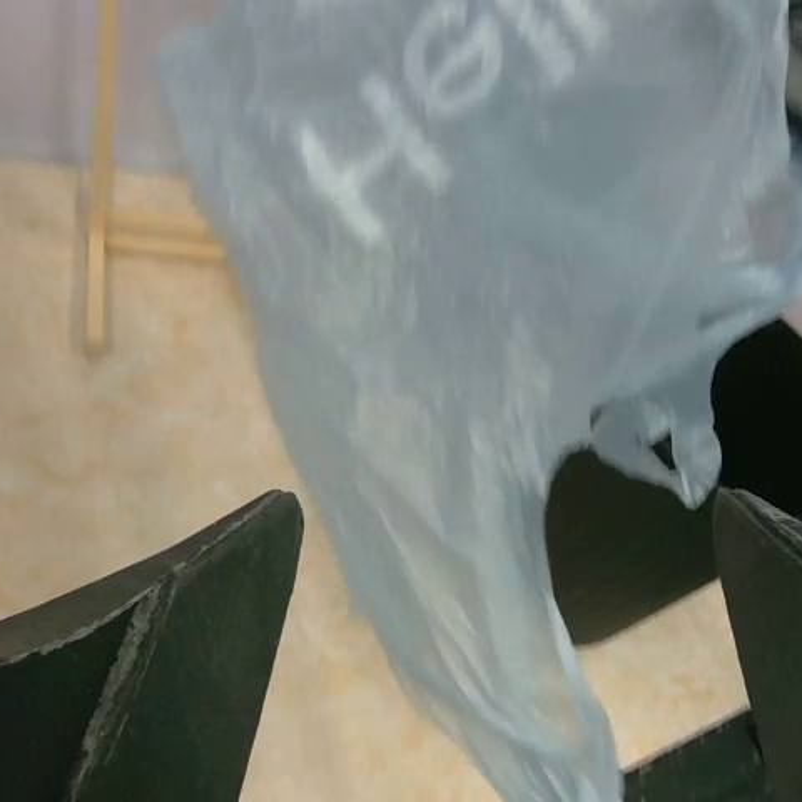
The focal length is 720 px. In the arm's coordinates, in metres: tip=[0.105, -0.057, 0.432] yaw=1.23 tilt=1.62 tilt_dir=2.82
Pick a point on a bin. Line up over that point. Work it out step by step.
Bin: pixel (629, 542)
Spot straight below the gripper: below the picture
Offset right in the picture ~ 0.205 m
Offset up in the picture ~ 0.187 m
Picture right, in the arm's axes = (cos(yaw), sin(yaw)) = (cos(1.23), sin(1.23)) = (0.334, 0.942)
Picture up, in the arm's axes = (-sin(yaw), cos(yaw)) = (-0.942, 0.334)
Move = offset right * picture right + offset up * picture up = 0.205 * (0.334, 0.942) + 0.187 * (-0.942, 0.334) = (-0.108, 0.256) m
New position = tip + move = (0.105, -0.057) + (-0.108, 0.256) = (-0.003, 0.199) m
Distance to move = sqrt((-0.108)**2 + 0.256**2) = 0.278 m
Lined up to begin with (within 0.02 m)? 0.278 >= 0.02, so no
